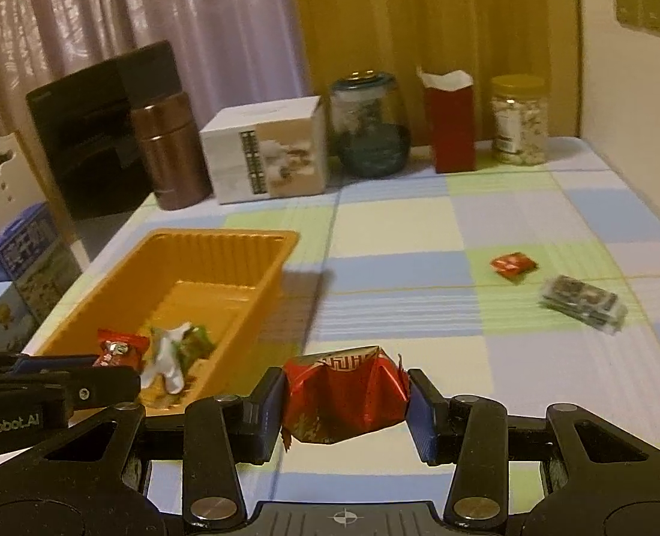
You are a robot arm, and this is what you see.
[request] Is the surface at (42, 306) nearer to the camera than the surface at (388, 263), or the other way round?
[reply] surface at (388, 263)
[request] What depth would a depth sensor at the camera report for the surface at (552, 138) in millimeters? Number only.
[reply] 766
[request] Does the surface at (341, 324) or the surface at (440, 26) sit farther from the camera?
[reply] surface at (440, 26)
